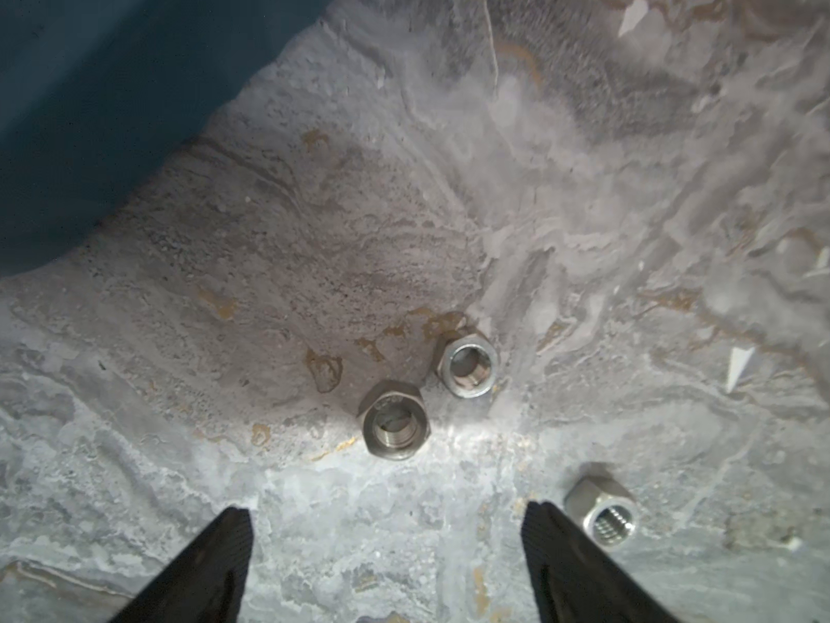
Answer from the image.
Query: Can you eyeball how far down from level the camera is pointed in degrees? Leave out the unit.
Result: 77
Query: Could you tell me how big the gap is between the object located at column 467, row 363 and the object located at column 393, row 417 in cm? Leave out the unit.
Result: 0.9
